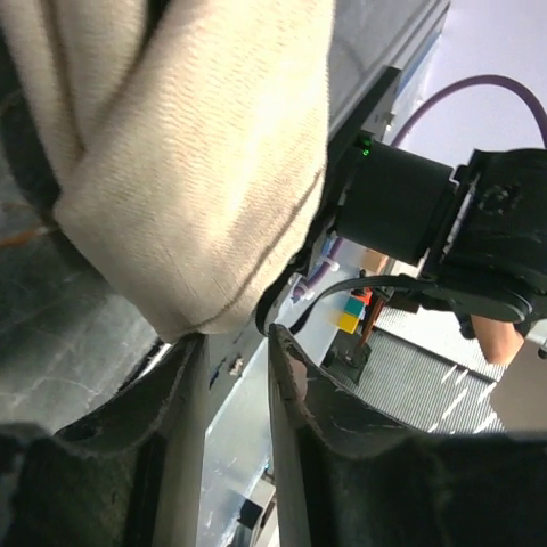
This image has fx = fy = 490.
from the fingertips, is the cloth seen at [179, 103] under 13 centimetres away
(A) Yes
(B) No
A
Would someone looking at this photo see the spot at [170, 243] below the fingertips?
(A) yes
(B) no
B
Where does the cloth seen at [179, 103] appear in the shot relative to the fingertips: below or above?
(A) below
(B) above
B
